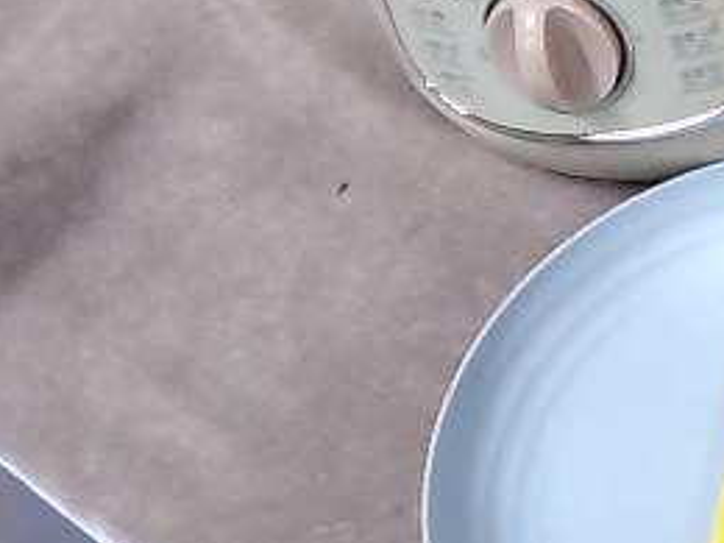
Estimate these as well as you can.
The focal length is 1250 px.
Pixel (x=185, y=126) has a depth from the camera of 55.7 centimetres.
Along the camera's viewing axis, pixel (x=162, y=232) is 52.1 centimetres out.
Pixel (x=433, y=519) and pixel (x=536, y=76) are 12.9 centimetres apart.
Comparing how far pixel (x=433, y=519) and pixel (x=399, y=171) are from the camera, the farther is pixel (x=399, y=171).
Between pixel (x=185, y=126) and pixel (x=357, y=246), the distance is 12.4 centimetres.
